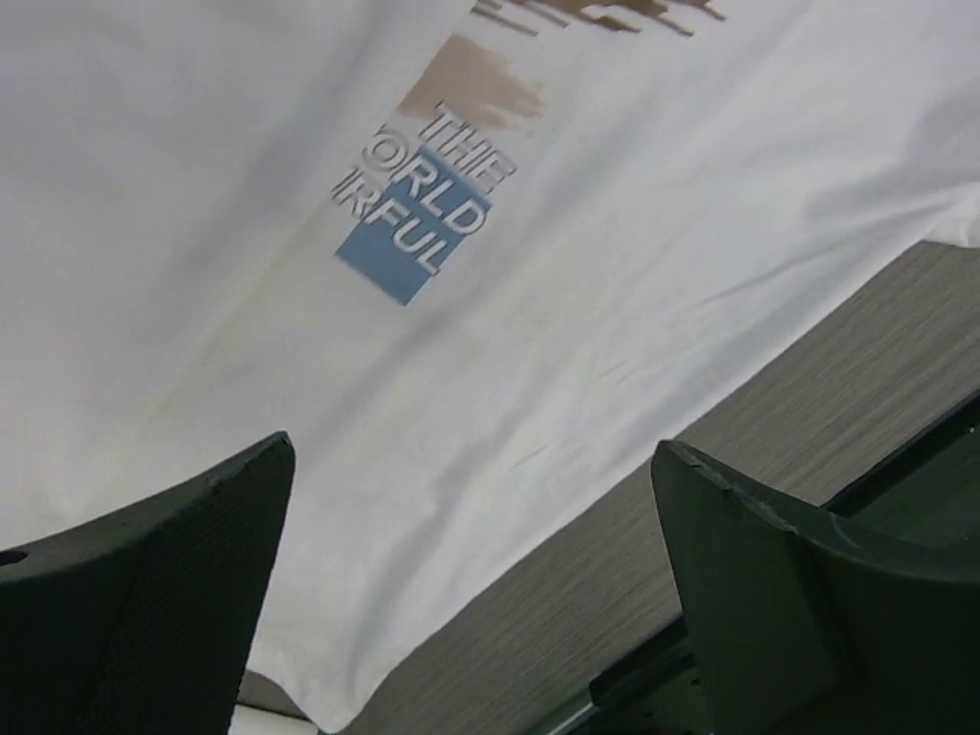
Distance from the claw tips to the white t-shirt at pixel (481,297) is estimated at 9.2 cm.
